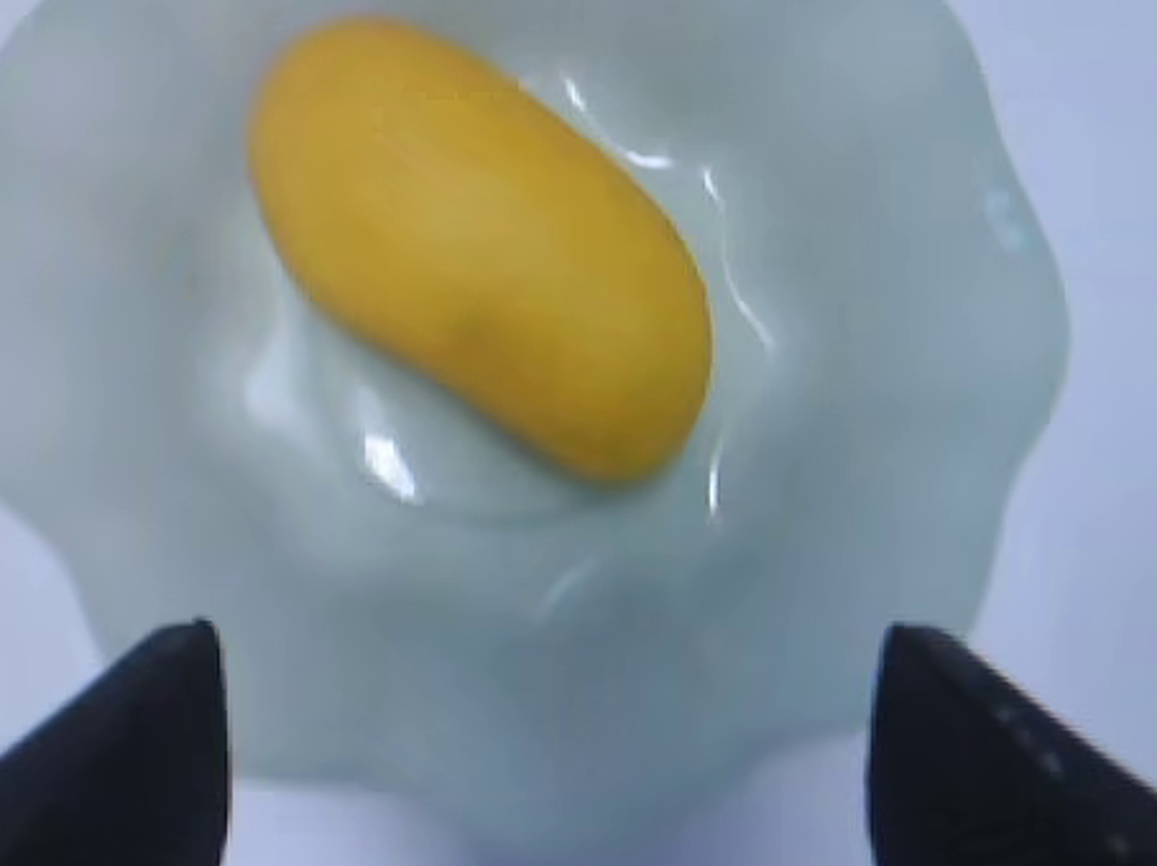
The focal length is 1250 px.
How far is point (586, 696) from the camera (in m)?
0.260
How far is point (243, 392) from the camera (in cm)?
28.1
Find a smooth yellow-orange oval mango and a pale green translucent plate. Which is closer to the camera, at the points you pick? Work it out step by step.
Smooth yellow-orange oval mango: pixel (443, 213), depth ≈ 23.9 cm
Pale green translucent plate: pixel (504, 642), depth ≈ 26.5 cm
Compare the depths: 23.9 < 26.5
Answer: smooth yellow-orange oval mango
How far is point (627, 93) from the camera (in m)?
0.296
